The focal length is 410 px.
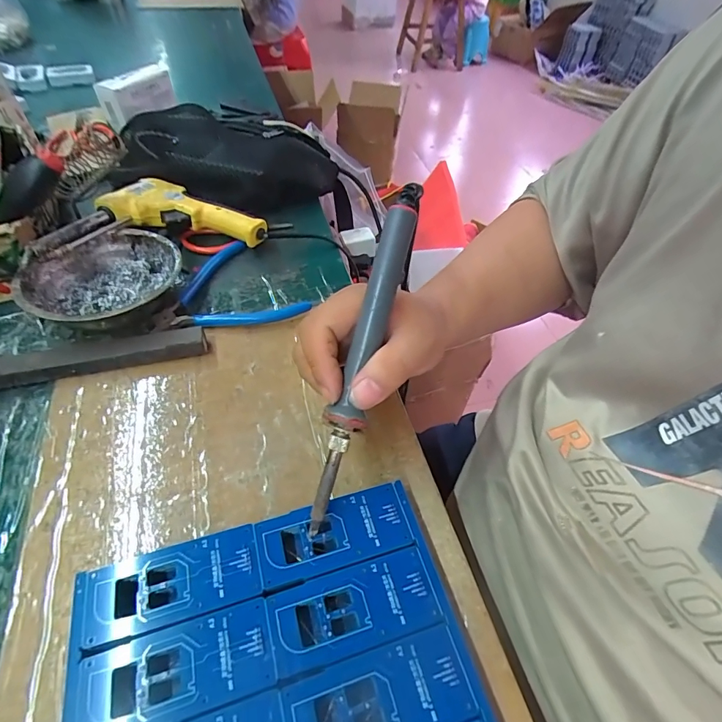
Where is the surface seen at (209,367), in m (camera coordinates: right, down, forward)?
(-0.126, 0.006, 0.345)

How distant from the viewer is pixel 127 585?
0.226 metres

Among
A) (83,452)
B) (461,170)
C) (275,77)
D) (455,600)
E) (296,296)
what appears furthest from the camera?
(461,170)

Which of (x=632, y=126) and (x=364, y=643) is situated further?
(x=632, y=126)

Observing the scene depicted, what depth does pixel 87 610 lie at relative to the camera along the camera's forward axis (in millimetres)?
217

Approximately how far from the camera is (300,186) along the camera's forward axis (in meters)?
0.474

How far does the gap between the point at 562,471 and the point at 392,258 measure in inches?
6.50

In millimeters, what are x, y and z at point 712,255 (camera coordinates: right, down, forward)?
(170, -51, 200)

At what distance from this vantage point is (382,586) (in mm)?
234

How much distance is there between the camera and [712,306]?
197 mm

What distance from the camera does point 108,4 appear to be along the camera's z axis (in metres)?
1.004

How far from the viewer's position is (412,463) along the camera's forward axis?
0.995 feet

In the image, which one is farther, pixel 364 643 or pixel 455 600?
pixel 455 600

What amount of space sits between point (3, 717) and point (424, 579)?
0.221m

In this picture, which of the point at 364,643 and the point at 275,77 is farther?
the point at 275,77

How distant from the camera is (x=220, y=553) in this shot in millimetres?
239

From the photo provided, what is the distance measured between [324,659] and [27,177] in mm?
405

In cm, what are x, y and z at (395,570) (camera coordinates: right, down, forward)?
(2.0, 12.1, 23.9)

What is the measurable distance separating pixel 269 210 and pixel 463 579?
1.351 ft

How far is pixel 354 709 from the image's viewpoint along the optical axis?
0.200 metres

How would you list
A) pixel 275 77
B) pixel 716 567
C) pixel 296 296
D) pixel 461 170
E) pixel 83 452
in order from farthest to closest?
1. pixel 461 170
2. pixel 275 77
3. pixel 296 296
4. pixel 83 452
5. pixel 716 567

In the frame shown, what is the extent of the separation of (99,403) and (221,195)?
26.7 centimetres

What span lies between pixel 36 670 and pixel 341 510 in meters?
0.177
